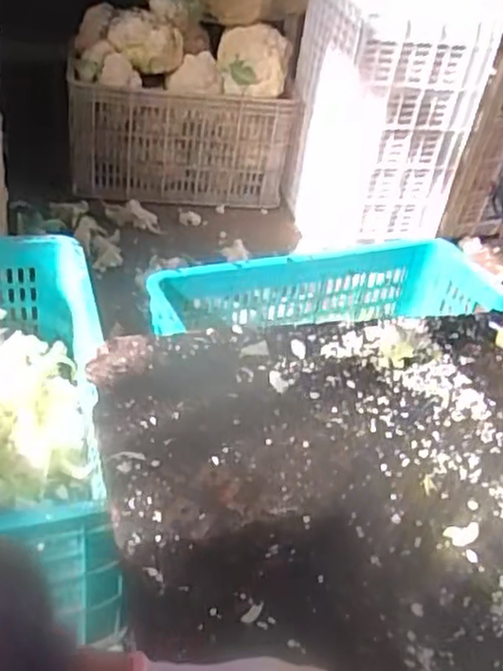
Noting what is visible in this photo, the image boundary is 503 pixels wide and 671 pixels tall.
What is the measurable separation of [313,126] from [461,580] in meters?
1.297

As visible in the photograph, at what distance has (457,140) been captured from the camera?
1.610 m

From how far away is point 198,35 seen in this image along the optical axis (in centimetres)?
170.5

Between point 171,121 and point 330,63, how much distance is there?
0.355m

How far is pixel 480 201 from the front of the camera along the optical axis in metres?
1.819

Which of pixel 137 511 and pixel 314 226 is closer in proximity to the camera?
pixel 137 511

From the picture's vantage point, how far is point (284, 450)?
0.649 meters

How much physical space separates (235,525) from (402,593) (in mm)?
140

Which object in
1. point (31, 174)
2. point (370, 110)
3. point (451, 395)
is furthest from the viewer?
point (31, 174)

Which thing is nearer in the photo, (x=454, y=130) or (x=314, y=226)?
(x=454, y=130)

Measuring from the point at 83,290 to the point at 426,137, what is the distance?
88.4cm

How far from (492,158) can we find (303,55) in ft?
1.603

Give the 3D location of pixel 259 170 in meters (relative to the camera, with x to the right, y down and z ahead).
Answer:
(0.016, -0.382, 1.743)

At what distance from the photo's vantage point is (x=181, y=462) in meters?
0.619

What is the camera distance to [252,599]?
1.701 ft

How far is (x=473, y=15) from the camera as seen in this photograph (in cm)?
150.3

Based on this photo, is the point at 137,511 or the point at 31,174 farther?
the point at 31,174

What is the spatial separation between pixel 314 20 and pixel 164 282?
0.871 meters

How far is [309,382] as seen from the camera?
0.731 m

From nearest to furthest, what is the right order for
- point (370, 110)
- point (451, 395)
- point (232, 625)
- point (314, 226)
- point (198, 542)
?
point (232, 625) < point (198, 542) < point (451, 395) < point (370, 110) < point (314, 226)

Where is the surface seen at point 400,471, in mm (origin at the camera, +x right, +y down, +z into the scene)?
(133, 123, 647)

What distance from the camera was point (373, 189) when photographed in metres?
1.620

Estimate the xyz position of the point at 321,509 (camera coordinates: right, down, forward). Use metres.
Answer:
(0.059, 0.147, 0.602)
